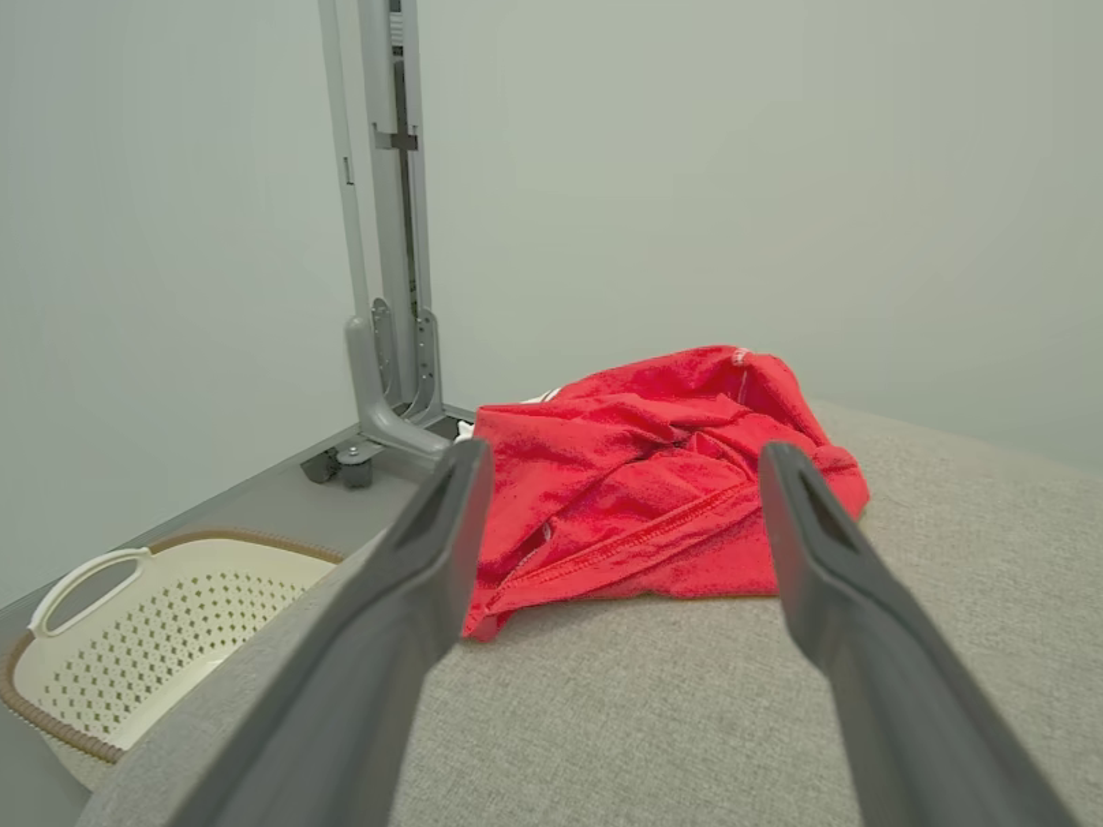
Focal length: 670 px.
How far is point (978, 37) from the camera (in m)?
0.630
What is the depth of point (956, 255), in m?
0.713
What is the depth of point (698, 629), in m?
0.301
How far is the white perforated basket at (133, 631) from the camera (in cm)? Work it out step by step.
Actual size: about 24.8 cm
Edges: (32, 725), (241, 532)
Size in pixels = sqrt((241 - 32)^2 + (725 - 532)^2) = 284 px
Depth = focal length * actual size / size in pixels = 670 * 24.8 / 284 = 58.5 cm
